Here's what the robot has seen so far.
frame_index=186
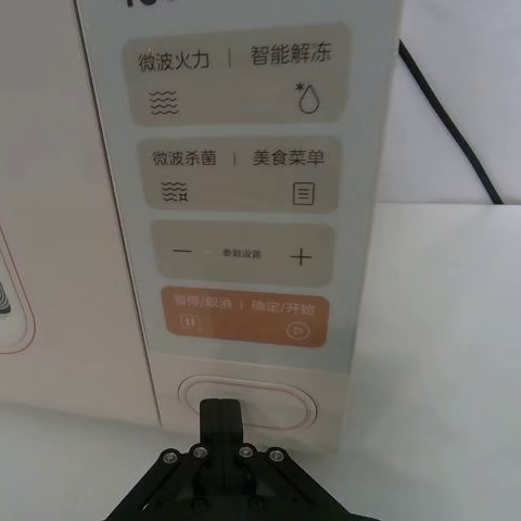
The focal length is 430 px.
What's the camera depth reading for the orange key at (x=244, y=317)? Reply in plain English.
The camera is 0.153 m from the orange key at (x=244, y=317).

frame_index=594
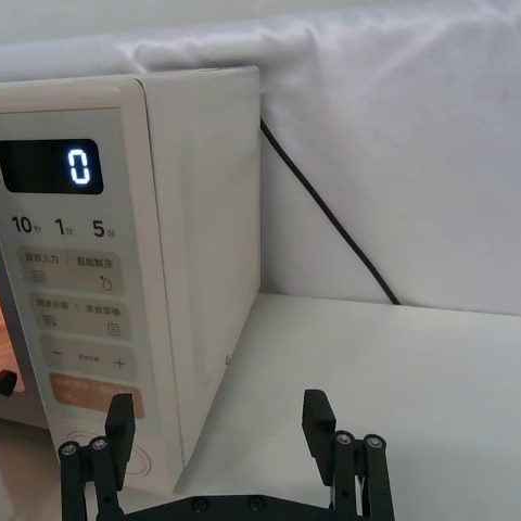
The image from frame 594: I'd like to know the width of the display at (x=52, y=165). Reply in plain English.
Looks like 0.024 m.

